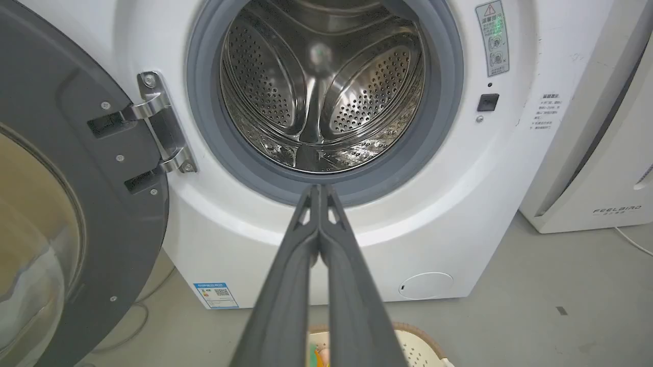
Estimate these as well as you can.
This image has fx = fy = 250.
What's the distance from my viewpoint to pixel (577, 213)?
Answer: 63.9 cm.
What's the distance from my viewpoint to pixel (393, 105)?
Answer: 39.4 cm.
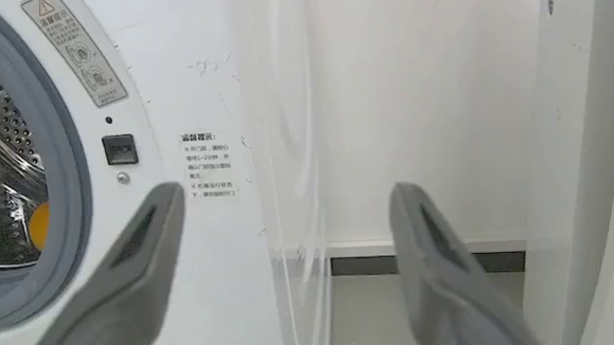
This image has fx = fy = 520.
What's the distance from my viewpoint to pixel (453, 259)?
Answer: 9.7 cm.
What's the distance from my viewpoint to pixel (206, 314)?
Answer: 39.4 cm.
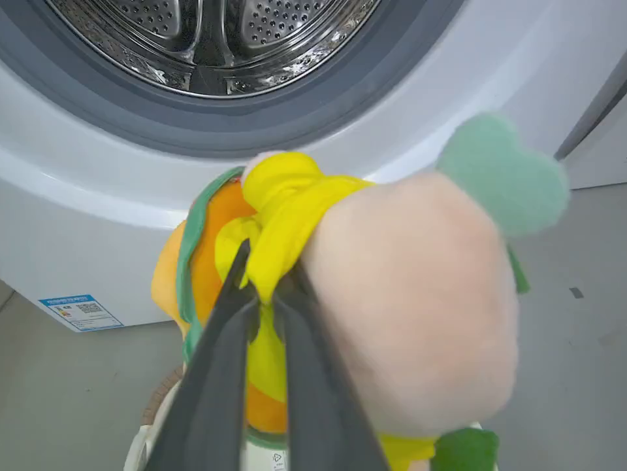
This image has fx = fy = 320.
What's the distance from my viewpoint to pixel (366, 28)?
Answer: 27.7 cm.
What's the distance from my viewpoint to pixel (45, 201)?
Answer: 25.2 cm.
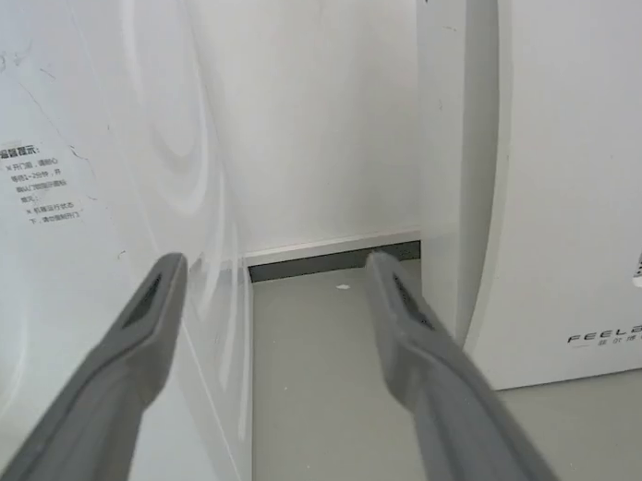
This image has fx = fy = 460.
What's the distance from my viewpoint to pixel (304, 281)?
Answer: 92.3 cm.
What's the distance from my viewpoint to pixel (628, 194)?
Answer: 47.0 cm.
